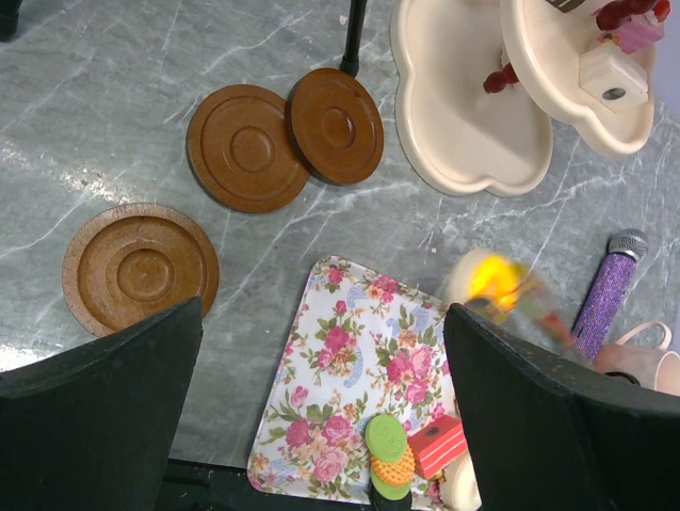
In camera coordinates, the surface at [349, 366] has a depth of 407 millimeters.
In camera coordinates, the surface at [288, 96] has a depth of 386 millimeters.
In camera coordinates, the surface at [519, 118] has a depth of 541 millimeters.
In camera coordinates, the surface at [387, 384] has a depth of 428 millimeters.
